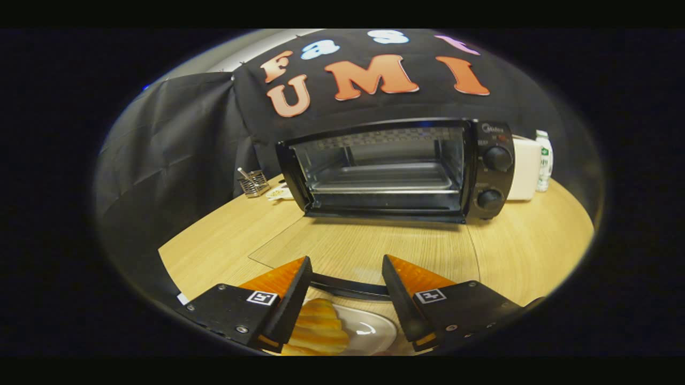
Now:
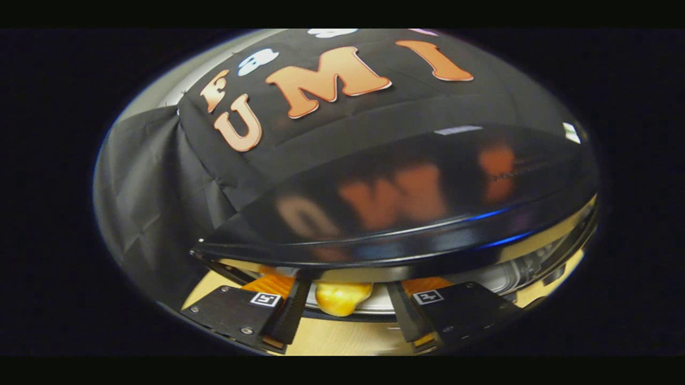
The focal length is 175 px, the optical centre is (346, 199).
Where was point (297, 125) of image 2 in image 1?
[338, 105]
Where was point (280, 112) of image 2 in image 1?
[329, 93]
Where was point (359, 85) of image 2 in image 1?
[394, 86]
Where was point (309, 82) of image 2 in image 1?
[358, 77]
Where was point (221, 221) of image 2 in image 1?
[245, 172]
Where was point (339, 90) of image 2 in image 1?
[378, 87]
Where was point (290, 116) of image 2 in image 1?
[336, 98]
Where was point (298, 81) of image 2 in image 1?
[351, 74]
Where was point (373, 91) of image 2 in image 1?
[403, 92]
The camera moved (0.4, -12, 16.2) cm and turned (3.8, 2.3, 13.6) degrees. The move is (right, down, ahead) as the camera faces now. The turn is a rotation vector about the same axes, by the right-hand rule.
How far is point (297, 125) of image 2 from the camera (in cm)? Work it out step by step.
Match in image 1: (338, 105)
Lens distortion: too large to triangulate
Depth ≈ 58.0 cm
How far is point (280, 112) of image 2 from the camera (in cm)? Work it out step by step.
Match in image 1: (329, 93)
Lens distortion: too large to triangulate
Depth ≈ 55.6 cm
